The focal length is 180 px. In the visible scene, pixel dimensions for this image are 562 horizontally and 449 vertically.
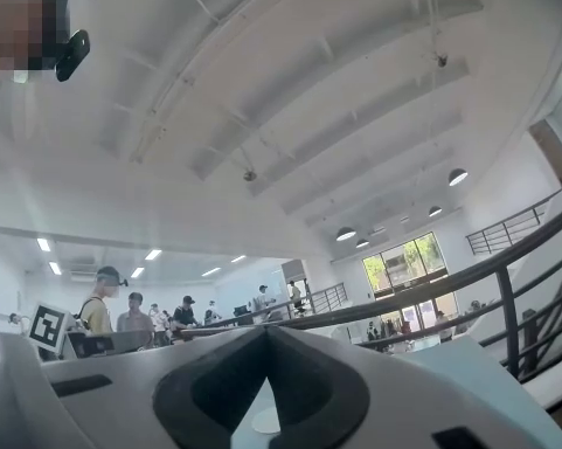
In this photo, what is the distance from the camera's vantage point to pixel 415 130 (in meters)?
3.589

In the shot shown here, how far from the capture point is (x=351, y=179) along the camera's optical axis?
15.334 ft

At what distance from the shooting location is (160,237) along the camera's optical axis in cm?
218.4

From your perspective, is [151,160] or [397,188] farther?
[397,188]

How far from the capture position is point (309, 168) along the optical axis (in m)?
4.254

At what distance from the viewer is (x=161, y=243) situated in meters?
2.170

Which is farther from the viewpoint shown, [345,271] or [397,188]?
[345,271]

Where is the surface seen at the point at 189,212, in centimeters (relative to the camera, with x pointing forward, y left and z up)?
(280.5, 155.7, 23.1)

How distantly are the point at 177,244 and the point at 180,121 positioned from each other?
1.868 m

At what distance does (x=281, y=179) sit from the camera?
4058mm

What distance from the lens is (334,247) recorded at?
25.105 ft

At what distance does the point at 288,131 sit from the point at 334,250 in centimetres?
581.4

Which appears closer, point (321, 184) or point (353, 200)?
point (321, 184)

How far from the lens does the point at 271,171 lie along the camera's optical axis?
4036 mm

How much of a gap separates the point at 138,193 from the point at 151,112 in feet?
3.731

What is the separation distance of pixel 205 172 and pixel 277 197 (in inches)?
90.25

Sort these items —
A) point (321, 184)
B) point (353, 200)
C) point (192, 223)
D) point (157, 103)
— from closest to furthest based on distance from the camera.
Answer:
point (157, 103) < point (192, 223) < point (321, 184) < point (353, 200)

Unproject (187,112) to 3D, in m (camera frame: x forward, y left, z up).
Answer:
(2.158, 1.314, 1.650)

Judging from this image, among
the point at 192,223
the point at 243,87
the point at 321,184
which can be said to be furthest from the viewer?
the point at 321,184

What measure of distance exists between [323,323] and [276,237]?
378.5 cm

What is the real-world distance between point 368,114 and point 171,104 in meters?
3.404

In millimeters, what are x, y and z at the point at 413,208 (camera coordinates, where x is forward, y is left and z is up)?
(6226, -5240, 705)

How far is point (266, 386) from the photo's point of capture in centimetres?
68.4
